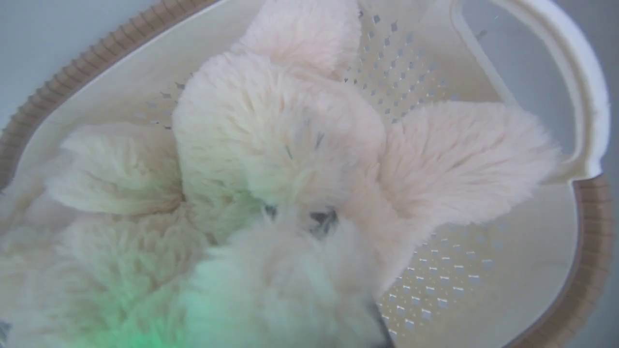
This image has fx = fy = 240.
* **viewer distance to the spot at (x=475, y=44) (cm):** 12.5
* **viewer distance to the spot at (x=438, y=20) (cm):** 13.4
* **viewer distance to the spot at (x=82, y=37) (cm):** 13.2
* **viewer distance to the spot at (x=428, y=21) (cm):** 14.0
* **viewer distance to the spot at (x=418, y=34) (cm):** 15.1
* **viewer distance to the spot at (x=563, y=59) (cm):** 9.2
